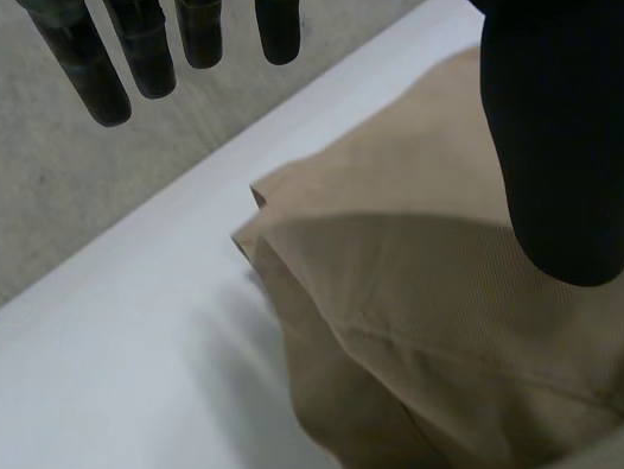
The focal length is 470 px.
Tell me the distance from the viewpoint to the surface at (x=42, y=274). Round it.

0.58 meters.

Taking 0.2 meters as the threshold, is the surface at (x=203, y=192) beyond it from the camera? Return a boolean.

True

Distance of the surface at (x=20, y=267) relative to the surface at (x=392, y=76)? Round it.

0.51 meters.

Work out how far the surface at (x=258, y=83) is from the camera's viewpoint. Round it.

0.67 meters.

The surface at (x=123, y=236) and the surface at (x=304, y=25): which of them is farther from the lens?

The surface at (x=304, y=25).

